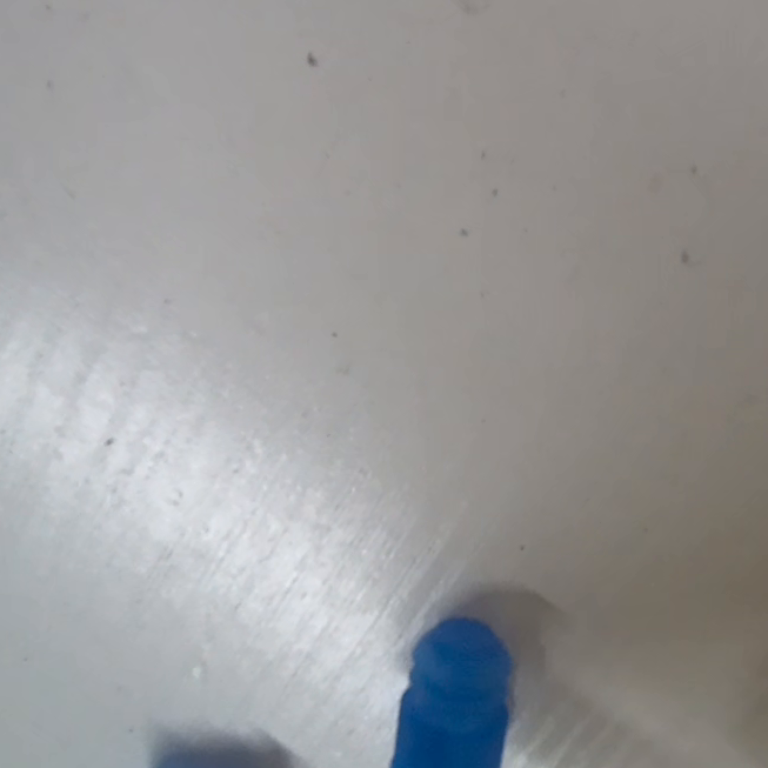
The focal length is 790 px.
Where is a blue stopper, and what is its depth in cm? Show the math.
Pixel: (455, 709)
Edges: (400, 707), (508, 723)
Span in the image = sqrt((508 - 400)^2 + (723 - 707)^2) = 109 px
Physical span ≈ 1.5 cm
Distance = focal length * physical span / span in the image = 790 * 1.5 / 109 = 10.9 cm
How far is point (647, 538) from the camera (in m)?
0.11
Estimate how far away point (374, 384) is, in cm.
10.9
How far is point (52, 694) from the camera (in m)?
0.12
